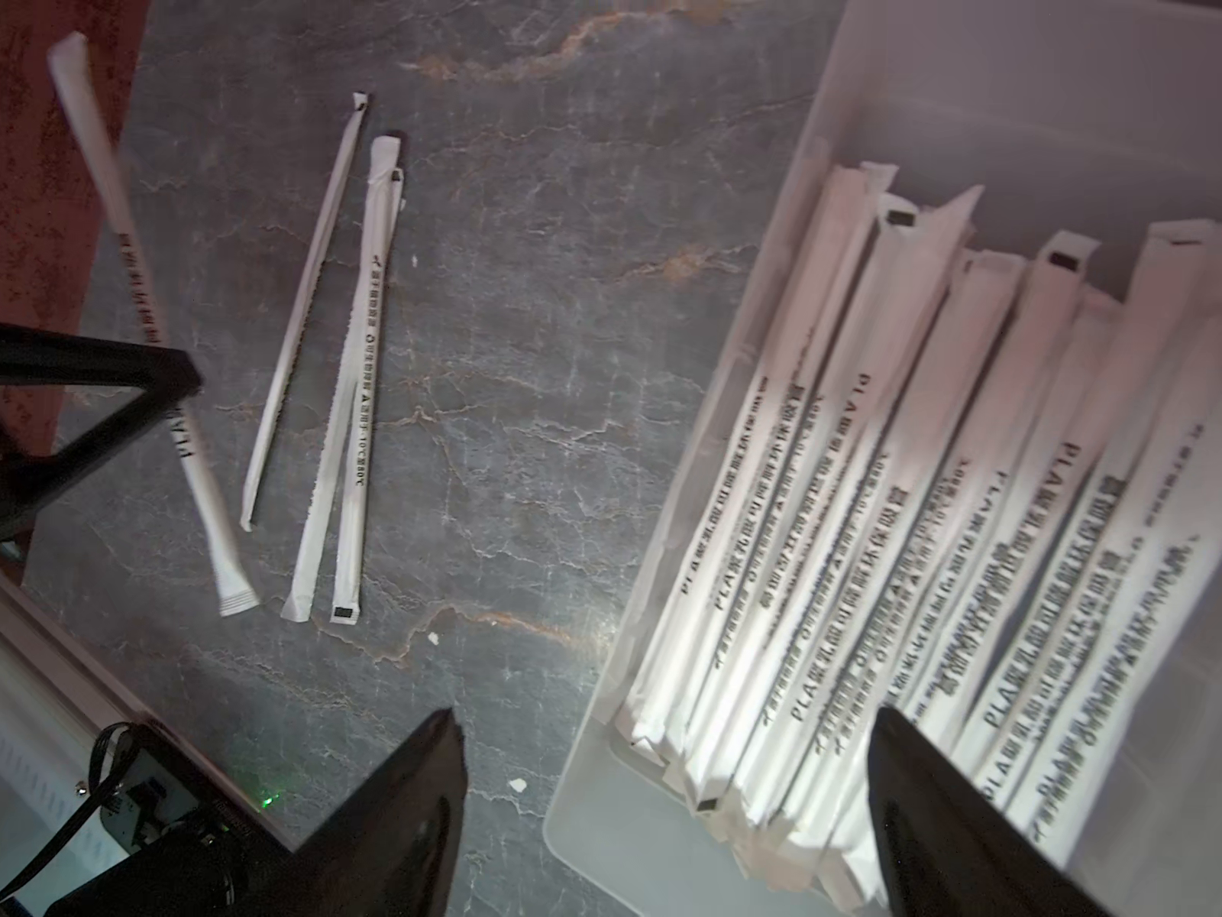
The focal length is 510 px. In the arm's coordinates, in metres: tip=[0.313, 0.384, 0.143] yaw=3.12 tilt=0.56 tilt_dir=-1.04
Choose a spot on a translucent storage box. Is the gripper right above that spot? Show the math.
Translucent storage box: pixel (1078, 150)
Spot straight below the gripper: (755, 588)
Error right in the image ≈ 0.112 m
Error up in the image ≈ 0.150 m
Image right, in the arm's axes = (cos(yaw), sin(yaw)) = (cos(3.12), sin(3.12)) = (-1.000, 0.022)
Image up, in the arm's axes = (-sin(yaw), cos(yaw)) = (-0.022, -1.000)
Move = error right × image right + error up × image up = 0.112 × (-1.000, 0.022) + 0.150 × (-0.022, -1.000) = (-0.115, -0.148) m
Goal = tip + move = (0.313, 0.384) + (-0.115, -0.148) = (0.198, 0.236) m
Length of the move = √((-0.115)² + (-0.148)²) = 0.187 m
Lined up (within 0.02 m)? 0.187 ≥ 0.02, so no
